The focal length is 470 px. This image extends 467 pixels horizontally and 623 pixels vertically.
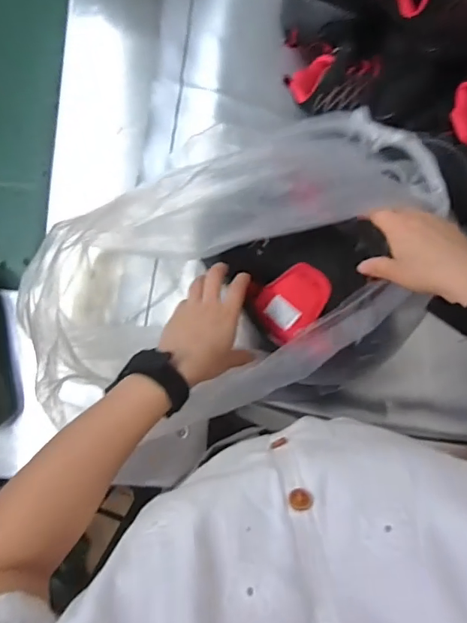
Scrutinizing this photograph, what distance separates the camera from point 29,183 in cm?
68.5

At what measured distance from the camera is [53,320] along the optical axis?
17.84 inches

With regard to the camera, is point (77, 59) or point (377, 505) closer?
point (377, 505)

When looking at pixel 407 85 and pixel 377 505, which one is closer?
pixel 377 505

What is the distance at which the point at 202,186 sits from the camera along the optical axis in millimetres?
450

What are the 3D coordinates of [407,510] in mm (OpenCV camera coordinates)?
(89, 102, 241)

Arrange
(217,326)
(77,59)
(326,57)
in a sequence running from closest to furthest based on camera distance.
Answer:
1. (217,326)
2. (326,57)
3. (77,59)

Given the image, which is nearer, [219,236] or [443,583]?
[443,583]

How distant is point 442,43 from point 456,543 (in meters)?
0.531

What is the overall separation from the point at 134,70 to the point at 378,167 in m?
0.402

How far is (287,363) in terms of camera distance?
490mm

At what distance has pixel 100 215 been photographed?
1.524 feet

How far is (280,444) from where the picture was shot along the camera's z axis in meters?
0.329

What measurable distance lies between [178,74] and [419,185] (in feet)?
1.272

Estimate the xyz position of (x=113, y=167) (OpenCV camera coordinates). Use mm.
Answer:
(-176, -211, 692)

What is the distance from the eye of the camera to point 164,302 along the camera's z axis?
2.087ft

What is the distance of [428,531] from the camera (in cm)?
23.1

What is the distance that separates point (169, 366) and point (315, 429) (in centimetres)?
14.0

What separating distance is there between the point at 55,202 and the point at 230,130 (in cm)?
27.7

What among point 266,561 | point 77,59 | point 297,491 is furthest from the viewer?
point 77,59

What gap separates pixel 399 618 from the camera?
0.687 feet

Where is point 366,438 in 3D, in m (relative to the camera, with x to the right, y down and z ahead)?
(0.084, 0.080, 0.297)

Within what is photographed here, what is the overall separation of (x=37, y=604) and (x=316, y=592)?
0.607 feet
